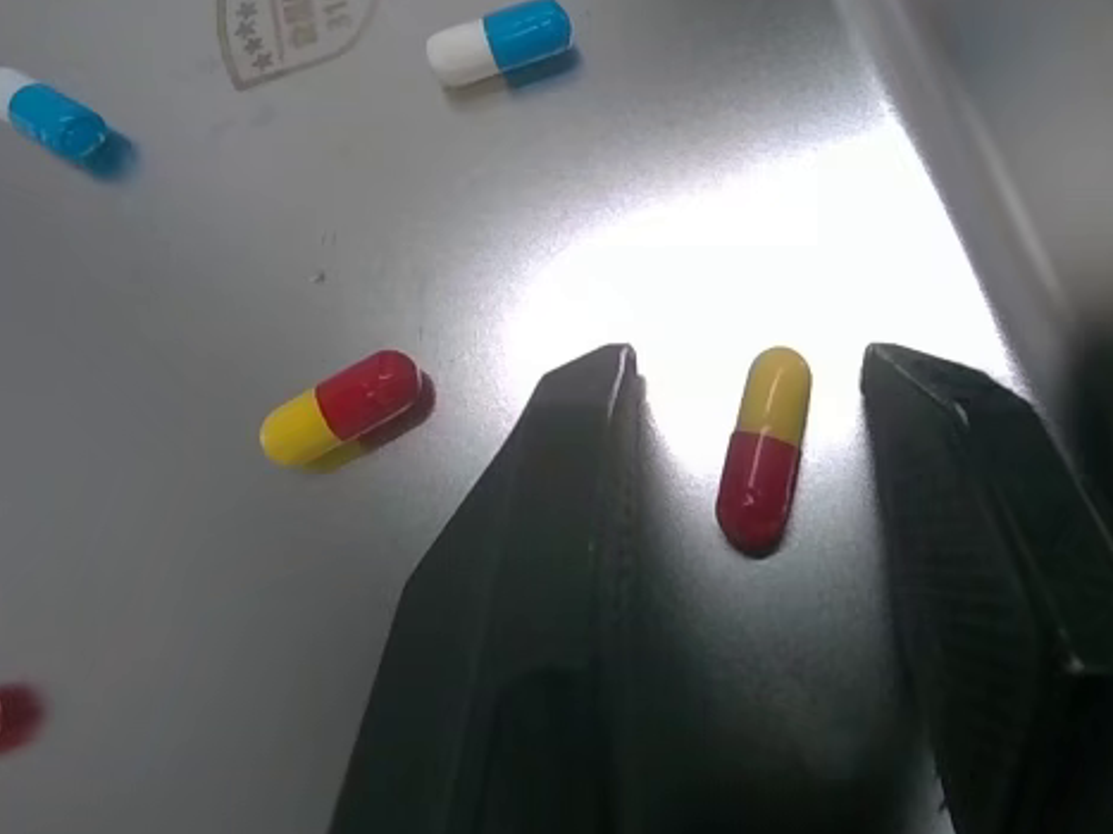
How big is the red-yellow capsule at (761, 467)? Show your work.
True span ≈ 2.2 cm
Opposite edges: (744, 552), (785, 348)
Span in pixels = √((785 - 744)² + (552 - 348)²) = 208 px
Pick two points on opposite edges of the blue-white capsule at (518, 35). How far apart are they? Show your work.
True span ≈ 1.8 cm
Opposite edges: (433, 66), (567, 18)
Span in pixels = √((567 - 433)² + (66 - 18)²) = 142 px
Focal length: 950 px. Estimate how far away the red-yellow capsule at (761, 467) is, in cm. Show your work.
Depth = focal length × true span / span in pixels = 950 × 2.2 / 208 = 10.0 cm
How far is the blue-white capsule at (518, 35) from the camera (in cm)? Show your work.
Depth = focal length × true span / span in pixels = 950 × 1.8 / 142 = 12.0 cm
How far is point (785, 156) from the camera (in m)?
0.112
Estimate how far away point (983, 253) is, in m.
0.105
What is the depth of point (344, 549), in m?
0.101
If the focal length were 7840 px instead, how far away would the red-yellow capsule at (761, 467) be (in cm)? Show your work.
Depth = focal length × true span / span in pixels = 7840 × 2.2 / 208 = 82.9 cm
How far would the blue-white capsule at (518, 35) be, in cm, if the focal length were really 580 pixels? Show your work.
Depth = focal length × true span / span in pixels = 580 × 1.8 / 142 = 7.4 cm
